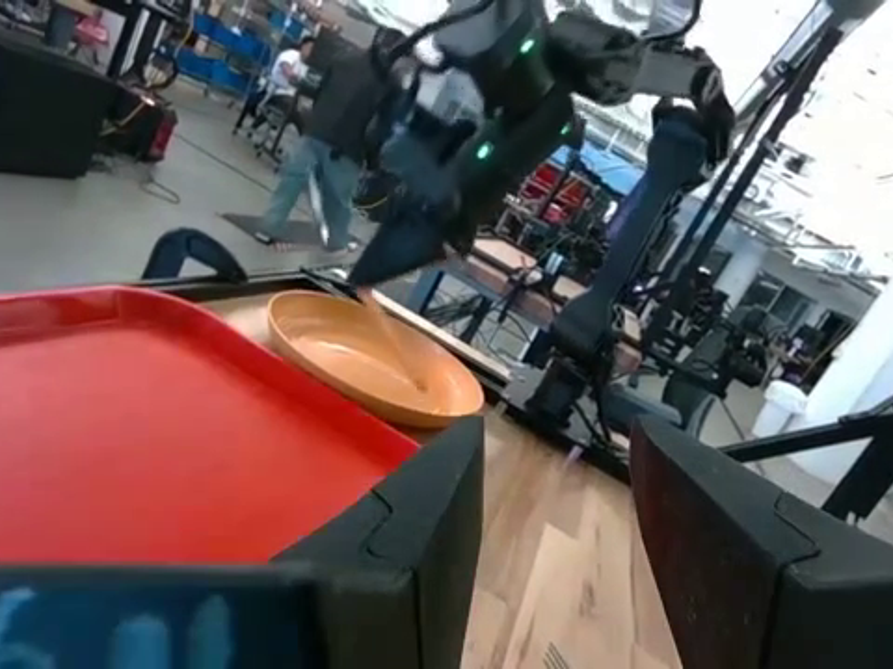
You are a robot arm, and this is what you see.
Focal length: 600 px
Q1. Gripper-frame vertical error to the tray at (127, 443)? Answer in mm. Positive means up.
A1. -133

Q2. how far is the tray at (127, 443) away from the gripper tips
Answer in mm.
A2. 365

